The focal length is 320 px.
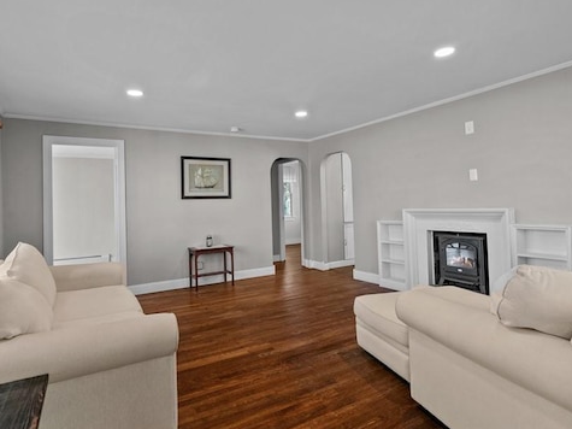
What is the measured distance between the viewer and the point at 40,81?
273 centimetres

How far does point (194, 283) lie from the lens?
490 cm

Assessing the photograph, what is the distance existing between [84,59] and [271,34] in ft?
4.87

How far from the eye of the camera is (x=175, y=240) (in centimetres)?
474

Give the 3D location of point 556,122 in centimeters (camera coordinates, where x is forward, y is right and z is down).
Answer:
(298, 243, -84)

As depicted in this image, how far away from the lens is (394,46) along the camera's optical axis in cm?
240

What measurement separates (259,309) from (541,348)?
294 cm

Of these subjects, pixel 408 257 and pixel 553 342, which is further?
pixel 408 257

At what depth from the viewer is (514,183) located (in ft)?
10.8

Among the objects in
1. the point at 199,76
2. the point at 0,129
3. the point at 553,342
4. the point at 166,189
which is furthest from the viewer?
the point at 166,189

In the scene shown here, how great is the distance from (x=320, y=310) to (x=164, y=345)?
252 centimetres

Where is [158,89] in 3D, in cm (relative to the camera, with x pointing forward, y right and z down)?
(307, -128, -124)

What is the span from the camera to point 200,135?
4899 mm

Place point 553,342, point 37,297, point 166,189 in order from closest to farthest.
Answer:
1. point 553,342
2. point 37,297
3. point 166,189

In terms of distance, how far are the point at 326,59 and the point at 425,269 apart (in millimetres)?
2877

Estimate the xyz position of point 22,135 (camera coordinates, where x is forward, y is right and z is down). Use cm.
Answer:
(369, -322, -97)

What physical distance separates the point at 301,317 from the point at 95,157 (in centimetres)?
499

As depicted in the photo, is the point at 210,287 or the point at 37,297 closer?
the point at 37,297

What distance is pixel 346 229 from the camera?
21.7ft

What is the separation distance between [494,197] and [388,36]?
2.17 meters

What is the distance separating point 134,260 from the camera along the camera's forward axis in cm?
443

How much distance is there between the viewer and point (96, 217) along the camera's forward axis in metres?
5.90

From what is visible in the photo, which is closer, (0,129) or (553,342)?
(553,342)
